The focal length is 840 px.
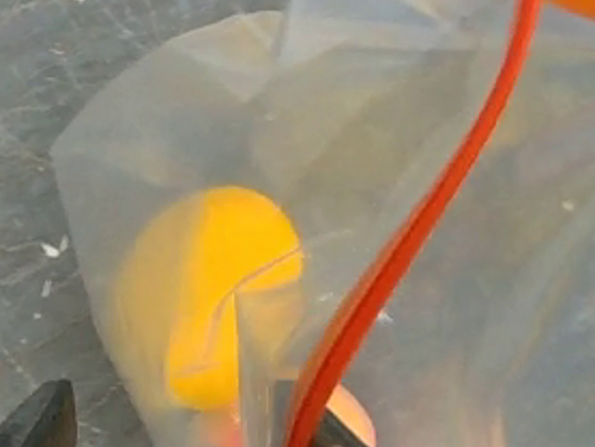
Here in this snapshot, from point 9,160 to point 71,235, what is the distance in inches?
1.75

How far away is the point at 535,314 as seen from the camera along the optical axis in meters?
0.459

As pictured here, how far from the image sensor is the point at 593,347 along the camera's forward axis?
467 mm

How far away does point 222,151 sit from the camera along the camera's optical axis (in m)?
0.411

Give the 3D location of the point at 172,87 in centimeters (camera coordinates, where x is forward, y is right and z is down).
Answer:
(41.3, -6.1, -6.6)

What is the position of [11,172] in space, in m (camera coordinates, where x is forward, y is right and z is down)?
(0.369, -0.129, -0.023)

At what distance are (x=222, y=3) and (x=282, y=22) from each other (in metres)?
0.033

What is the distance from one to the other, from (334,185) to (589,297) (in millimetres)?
158

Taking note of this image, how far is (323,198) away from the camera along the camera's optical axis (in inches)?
16.73

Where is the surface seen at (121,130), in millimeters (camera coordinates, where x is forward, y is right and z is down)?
(396, -84, -44)

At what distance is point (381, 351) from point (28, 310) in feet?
0.562

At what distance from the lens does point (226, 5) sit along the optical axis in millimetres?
437

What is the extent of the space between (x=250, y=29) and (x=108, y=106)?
3.49 inches

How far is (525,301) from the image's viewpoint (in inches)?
18.05

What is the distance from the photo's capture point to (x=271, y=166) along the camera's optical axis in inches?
16.53

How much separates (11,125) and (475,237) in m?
0.243

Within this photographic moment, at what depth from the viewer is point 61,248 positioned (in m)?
0.368

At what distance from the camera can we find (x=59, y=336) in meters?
0.358
